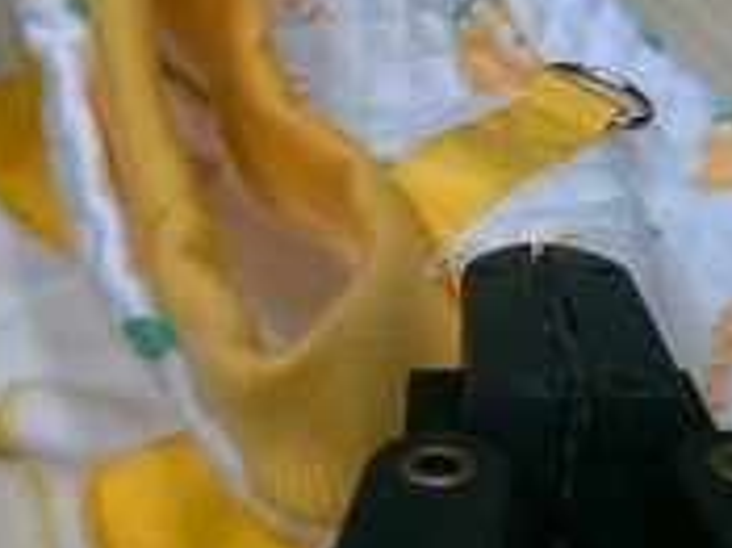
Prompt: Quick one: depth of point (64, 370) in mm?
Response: About 197 millimeters.

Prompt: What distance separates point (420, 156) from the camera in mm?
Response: It's about 167 millimeters away.

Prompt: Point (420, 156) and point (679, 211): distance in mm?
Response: Roughly 53 millimeters in a straight line.

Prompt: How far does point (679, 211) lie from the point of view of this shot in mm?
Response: I'd estimate 174 millimeters.

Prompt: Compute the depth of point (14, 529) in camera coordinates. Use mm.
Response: About 190 millimeters.

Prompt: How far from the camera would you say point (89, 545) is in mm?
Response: Somewhere near 184 millimeters.

